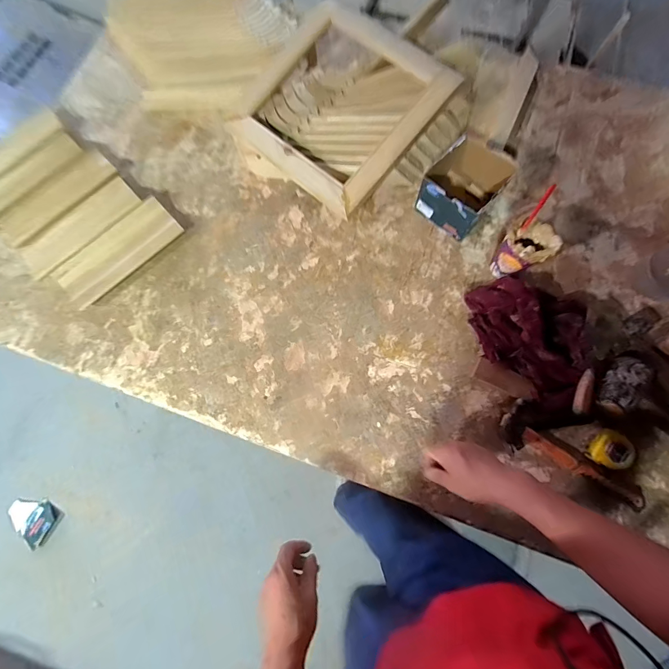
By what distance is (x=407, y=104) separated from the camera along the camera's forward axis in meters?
0.762

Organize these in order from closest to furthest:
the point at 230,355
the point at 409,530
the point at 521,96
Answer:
the point at 409,530 < the point at 230,355 < the point at 521,96

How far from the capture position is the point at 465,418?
704mm

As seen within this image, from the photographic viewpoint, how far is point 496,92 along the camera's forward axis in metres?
0.862

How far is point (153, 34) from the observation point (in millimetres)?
888

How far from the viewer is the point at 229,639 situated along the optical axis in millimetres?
1258

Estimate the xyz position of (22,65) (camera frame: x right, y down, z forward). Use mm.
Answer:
(-1353, -1165, 1546)

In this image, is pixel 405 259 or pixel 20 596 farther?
pixel 20 596

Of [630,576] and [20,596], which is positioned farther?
[20,596]

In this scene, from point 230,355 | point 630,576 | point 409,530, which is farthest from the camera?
point 230,355

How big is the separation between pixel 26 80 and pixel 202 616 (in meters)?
2.292

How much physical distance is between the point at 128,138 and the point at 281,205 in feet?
1.347

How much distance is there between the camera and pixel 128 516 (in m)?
1.339

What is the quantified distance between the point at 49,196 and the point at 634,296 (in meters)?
1.292

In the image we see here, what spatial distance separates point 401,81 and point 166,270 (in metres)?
0.653

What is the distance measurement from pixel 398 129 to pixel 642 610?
798 mm

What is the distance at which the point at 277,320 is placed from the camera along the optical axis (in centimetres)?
75.9

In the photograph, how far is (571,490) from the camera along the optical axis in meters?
0.666

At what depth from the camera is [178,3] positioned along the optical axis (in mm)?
915

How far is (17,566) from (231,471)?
2.558ft

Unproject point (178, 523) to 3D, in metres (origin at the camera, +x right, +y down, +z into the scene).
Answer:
(-0.596, 0.723, 1.360)

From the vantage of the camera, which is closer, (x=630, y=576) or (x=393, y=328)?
(x=630, y=576)

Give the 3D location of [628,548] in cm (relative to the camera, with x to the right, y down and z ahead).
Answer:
(30.9, 22.5, 37.5)
